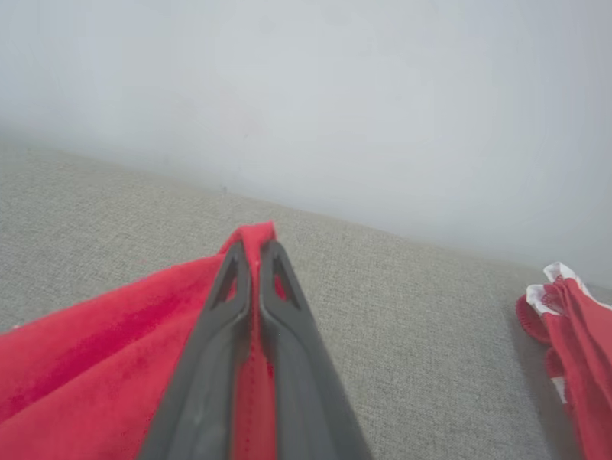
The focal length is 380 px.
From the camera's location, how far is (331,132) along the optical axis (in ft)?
1.413

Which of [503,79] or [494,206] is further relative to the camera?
[494,206]

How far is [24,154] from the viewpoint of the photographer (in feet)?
1.173

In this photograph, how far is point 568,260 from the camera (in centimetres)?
45.8

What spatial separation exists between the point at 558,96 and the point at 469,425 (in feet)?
1.069

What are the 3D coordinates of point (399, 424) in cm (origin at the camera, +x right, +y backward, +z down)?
(4.8, -19.0, 9.9)

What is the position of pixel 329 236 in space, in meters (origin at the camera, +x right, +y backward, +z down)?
(0.020, -0.318, 0.006)

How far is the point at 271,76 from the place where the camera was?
411 millimetres

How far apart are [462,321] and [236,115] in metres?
0.329

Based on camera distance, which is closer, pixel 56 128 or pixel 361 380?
pixel 361 380

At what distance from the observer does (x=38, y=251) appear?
0.241 metres

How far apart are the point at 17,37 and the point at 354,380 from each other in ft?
1.849

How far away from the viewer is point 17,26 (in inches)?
17.01

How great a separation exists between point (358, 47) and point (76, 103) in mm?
370

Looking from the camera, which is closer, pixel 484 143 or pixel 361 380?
pixel 361 380

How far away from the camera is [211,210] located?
32.2 cm

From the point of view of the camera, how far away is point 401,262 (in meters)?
0.303

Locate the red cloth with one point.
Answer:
(85, 390)
